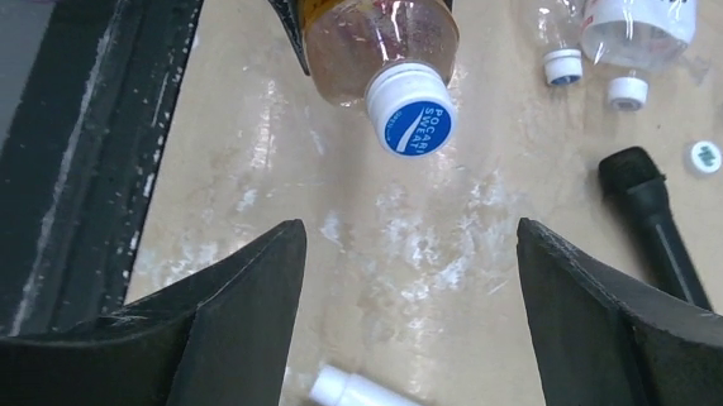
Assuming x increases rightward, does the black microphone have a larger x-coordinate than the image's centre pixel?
yes
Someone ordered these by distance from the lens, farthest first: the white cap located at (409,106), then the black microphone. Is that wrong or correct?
wrong
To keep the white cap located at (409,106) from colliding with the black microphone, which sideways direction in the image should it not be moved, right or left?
right
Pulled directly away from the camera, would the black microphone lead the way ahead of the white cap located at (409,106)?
yes
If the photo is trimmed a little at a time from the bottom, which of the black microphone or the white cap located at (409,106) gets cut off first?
the black microphone
